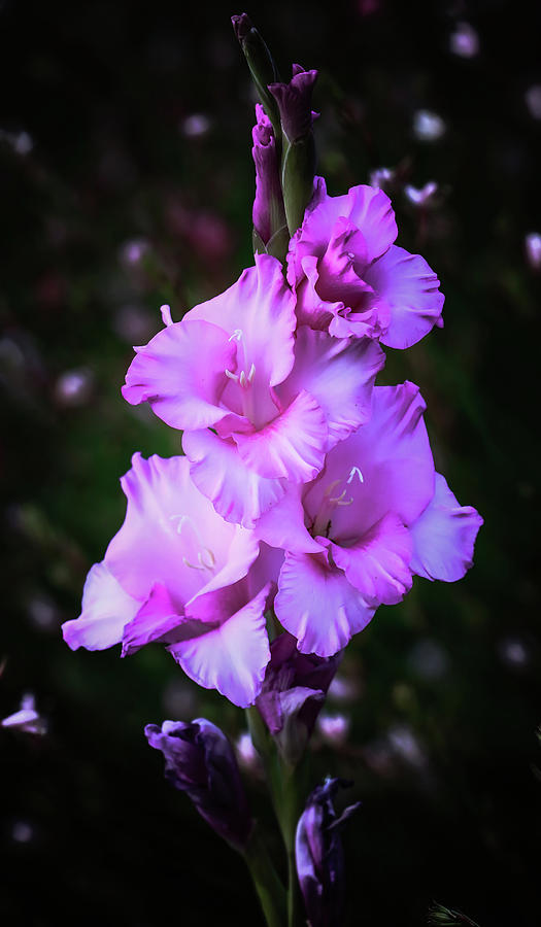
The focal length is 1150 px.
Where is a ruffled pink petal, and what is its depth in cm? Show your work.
Pixel: (379, 467)
Edges: (338, 541), (418, 390)
Size in pixels = sqrt((418 - 338)**2 + (541 - 390)**2) = 171 px
Real size ~ 6.6 cm
Depth = focal length * real size / size in pixels = 1150 * 6.6 / 171 = 44.4 cm
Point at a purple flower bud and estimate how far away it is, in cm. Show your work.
Pixel: (266, 179)
Edges: (259, 103), (269, 240)
Size in pixels = sqrt((269 - 259)**2 + (240 - 103)**2) = 137 px
Real size ~ 5.2 cm
Depth = focal length * real size / size in pixels = 1150 * 5.2 / 137 = 43.6 cm
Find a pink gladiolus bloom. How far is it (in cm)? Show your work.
Pixel: (255, 390)
Edges: (217, 296), (285, 489)
Size in pixels = sqrt((285 - 217)**2 + (489 - 296)**2) = 205 px
Real size ~ 7.5 cm
Depth = focal length * real size / size in pixels = 1150 * 7.5 / 205 = 42.1 cm
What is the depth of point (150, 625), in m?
0.418
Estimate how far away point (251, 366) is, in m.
0.431
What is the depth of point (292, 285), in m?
0.420
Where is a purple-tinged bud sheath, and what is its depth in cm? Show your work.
Pixel: (296, 143)
Edges: (296, 65), (296, 230)
Size in pixels = 230 - 65 = 165 px
Real size ~ 6.1 cm
Depth = focal length * real size / size in pixels = 1150 * 6.1 / 165 = 42.5 cm
